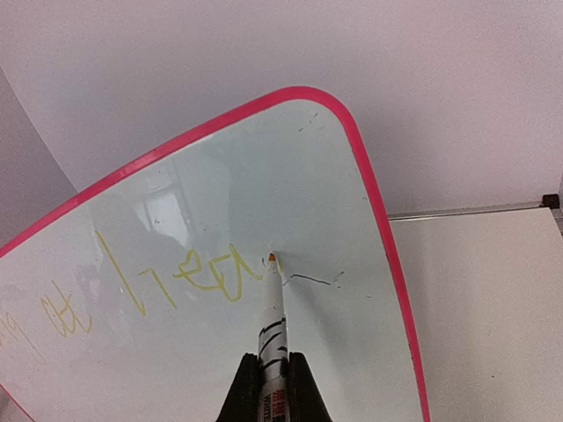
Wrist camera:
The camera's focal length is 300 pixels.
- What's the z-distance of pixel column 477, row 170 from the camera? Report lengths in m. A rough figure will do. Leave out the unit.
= 0.39
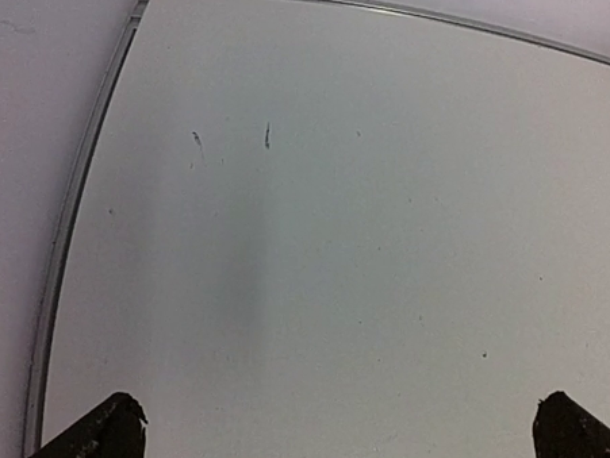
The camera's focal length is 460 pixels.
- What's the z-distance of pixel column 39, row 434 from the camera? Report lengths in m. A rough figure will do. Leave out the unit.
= 0.30
